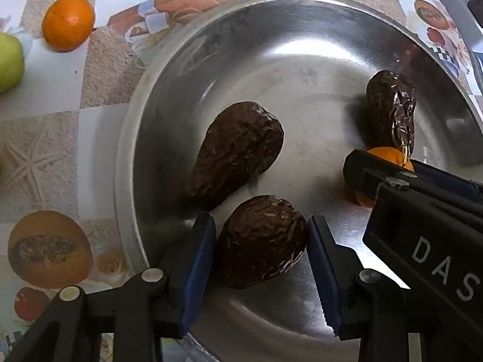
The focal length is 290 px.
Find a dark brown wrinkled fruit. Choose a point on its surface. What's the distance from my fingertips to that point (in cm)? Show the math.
Where the fingertips would meet: at (257, 220), depth ≈ 13.1 cm
Dark brown wrinkled fruit: at (261, 240), depth ≈ 10.6 cm
Ahead = object depth - fingertip depth = 10.6 - 13.1 = -2.5 cm
Right of the fingertips ≈ 0.2 cm
Down from the fingertips ≈ 0.1 cm
Straight-line distance = √(ahead² + right² + down²) = √((-2.5)² + 0.2² + 0.1²) = 2.5 cm
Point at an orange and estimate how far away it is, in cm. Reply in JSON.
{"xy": [68, 22], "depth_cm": 12.5}
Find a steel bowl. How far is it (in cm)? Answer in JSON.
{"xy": [300, 53], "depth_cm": 17.9}
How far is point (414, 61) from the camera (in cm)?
18.0
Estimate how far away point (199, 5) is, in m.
0.175
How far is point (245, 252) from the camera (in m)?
0.106
